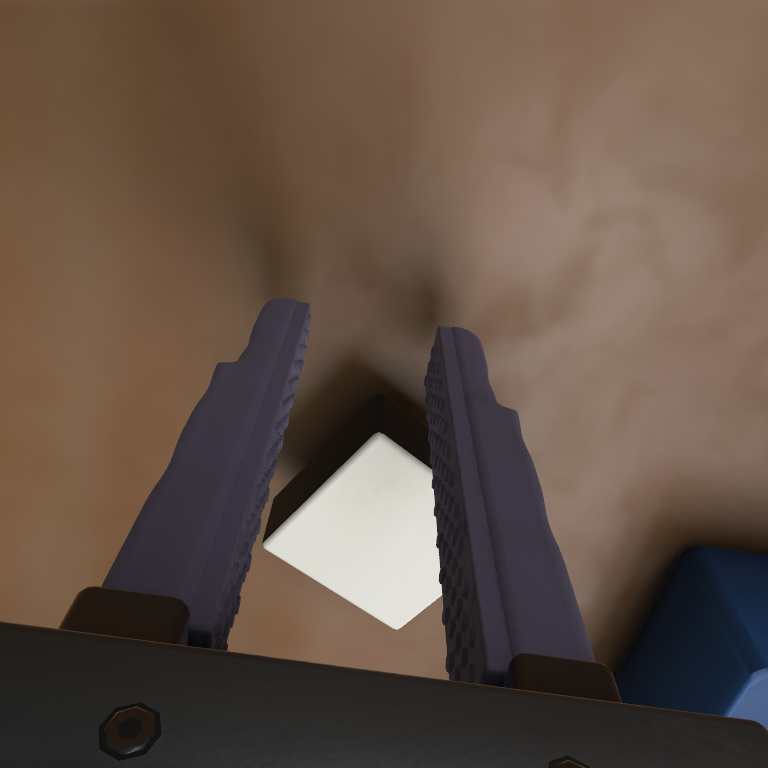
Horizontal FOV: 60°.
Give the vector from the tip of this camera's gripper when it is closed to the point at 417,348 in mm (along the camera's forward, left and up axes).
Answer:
(17, -13, 0)

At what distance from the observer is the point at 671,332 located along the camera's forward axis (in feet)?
0.596

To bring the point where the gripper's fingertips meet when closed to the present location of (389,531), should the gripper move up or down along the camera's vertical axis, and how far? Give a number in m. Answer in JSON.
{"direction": "down", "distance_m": 0.049}

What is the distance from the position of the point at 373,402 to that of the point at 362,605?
2.34 inches

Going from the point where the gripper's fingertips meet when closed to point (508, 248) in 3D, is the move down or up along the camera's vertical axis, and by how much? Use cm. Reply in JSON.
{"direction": "up", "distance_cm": 2.5}

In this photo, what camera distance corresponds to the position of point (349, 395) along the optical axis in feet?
0.633

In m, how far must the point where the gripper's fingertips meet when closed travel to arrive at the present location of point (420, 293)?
0.022

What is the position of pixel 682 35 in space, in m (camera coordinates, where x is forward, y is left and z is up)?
(0.147, -0.067, 0.078)

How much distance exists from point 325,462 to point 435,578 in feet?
0.147

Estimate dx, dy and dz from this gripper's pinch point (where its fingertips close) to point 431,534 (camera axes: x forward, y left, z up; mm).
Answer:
(7, -16, -50)

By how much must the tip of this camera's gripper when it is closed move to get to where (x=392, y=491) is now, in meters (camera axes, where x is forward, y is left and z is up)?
(0.000, -0.006, -0.038)

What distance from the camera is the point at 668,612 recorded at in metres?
0.218

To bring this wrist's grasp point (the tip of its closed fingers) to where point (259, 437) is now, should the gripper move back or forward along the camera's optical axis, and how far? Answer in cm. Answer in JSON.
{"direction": "back", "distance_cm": 5.9}

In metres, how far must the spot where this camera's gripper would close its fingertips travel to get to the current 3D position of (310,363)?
0.027

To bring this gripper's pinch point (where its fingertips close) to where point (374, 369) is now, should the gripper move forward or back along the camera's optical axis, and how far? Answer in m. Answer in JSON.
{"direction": "forward", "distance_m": 0.021}

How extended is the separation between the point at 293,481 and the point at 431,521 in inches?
1.69

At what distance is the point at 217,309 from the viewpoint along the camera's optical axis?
0.593 ft

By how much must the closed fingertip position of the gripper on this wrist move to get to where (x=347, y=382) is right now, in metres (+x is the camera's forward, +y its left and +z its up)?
(0.023, 0.007, -0.010)

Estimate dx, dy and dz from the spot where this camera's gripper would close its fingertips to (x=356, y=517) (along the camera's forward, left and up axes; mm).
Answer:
(5, 4, -45)

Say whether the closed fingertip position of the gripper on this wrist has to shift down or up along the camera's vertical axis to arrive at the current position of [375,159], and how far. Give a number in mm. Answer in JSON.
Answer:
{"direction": "up", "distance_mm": 45}
